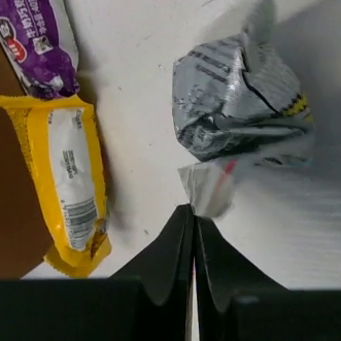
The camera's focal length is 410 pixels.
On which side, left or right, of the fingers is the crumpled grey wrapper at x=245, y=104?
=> Right.
